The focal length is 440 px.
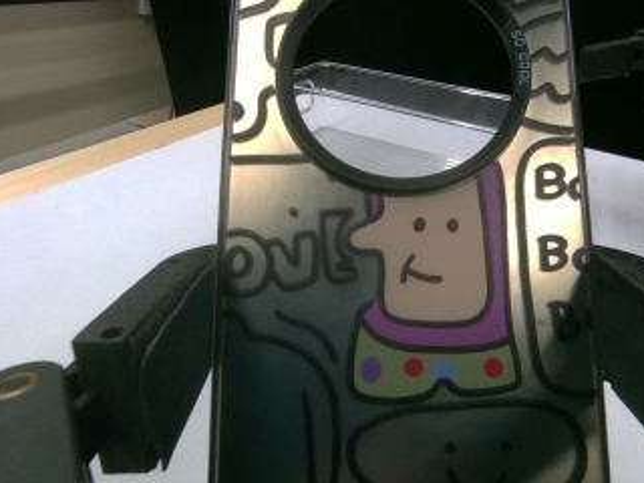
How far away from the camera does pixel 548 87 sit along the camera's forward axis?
3.44 inches

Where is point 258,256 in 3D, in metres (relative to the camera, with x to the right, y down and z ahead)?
(-0.012, 0.003, 0.086)

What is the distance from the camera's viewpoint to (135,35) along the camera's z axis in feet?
5.259

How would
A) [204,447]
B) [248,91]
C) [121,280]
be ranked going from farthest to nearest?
[121,280], [204,447], [248,91]

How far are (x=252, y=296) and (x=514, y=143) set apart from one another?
2.36 inches

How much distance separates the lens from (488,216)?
0.271 feet

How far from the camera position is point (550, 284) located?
0.080m

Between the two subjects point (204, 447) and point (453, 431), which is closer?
point (453, 431)

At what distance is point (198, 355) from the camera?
82mm

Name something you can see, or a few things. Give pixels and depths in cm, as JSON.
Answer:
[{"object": "case", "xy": [413, 302], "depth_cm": 8.1}]

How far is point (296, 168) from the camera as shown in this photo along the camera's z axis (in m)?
0.088

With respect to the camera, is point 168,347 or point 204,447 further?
point 204,447

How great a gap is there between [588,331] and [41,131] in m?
1.704

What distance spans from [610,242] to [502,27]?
0.312 meters

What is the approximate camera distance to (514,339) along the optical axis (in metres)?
0.079

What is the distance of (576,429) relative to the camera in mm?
76

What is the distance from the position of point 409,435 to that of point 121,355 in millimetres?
50

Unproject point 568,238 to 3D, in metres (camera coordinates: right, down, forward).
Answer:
(0.048, -0.001, 0.081)
